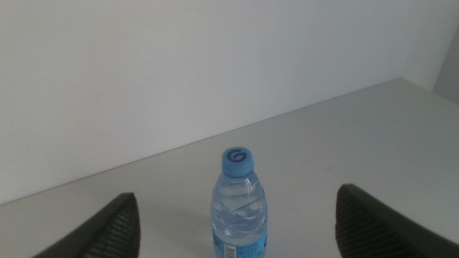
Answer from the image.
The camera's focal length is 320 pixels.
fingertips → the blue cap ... 20.3 cm
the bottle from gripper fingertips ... 21.4 cm
